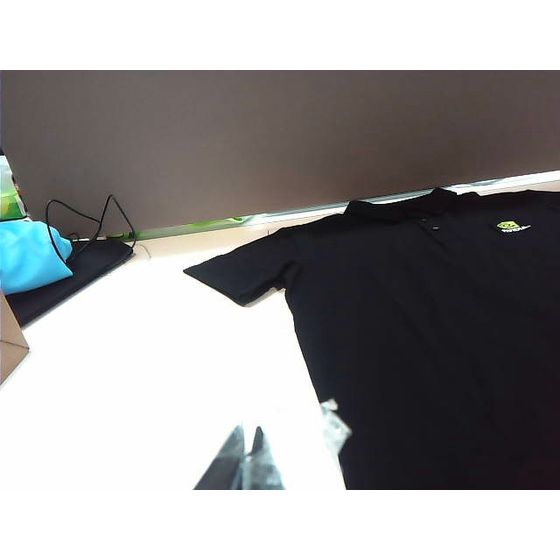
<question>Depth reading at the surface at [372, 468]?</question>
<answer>around 0.266 metres</answer>
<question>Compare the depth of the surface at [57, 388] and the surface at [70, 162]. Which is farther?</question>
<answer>the surface at [70, 162]</answer>
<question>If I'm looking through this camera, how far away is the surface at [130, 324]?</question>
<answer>around 0.478 metres</answer>
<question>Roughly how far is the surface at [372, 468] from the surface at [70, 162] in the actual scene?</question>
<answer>around 0.696 metres</answer>
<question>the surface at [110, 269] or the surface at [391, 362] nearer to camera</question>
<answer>the surface at [391, 362]</answer>
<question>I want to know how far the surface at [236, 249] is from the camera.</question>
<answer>around 0.642 metres</answer>
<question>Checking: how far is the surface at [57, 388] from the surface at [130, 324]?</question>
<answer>around 0.112 metres</answer>
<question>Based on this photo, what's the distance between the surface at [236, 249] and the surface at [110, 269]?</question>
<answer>around 0.204 metres</answer>
